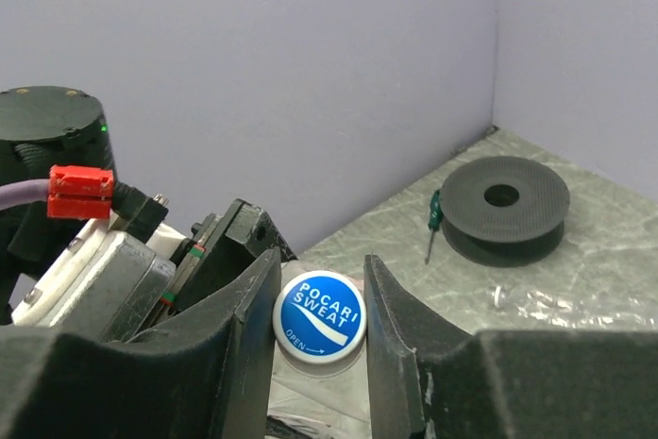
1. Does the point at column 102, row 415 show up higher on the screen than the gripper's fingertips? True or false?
false
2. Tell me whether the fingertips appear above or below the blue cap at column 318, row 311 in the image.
above
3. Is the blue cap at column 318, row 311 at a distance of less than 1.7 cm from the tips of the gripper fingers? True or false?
false
